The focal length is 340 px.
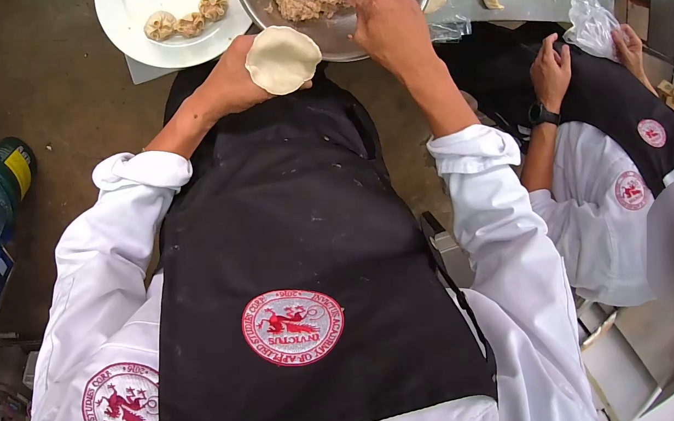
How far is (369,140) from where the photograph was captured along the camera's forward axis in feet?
1.844

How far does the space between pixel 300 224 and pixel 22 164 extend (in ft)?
5.052

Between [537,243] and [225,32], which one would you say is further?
[225,32]

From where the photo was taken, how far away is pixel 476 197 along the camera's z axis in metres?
0.355

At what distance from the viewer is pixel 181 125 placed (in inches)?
13.44

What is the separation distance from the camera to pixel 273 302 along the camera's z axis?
216mm

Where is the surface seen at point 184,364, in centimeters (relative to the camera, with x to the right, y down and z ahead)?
(-8.2, 8.9, 16.1)

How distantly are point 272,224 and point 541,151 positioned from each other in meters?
0.557

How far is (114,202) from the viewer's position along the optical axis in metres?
0.306

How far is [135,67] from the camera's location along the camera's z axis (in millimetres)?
425

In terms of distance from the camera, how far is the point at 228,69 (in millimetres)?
340

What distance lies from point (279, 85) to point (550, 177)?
572 millimetres

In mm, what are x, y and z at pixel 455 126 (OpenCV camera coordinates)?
(136, -91, 358)

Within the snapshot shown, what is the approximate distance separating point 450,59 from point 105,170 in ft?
3.395

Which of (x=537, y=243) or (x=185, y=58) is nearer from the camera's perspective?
(x=537, y=243)

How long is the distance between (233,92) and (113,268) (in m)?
0.231

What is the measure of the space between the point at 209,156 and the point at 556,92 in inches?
25.18

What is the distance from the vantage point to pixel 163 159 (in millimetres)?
332

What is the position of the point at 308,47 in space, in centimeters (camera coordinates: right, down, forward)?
(-3.0, -19.0, 36.0)

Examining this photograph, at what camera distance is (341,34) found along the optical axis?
0.472 meters
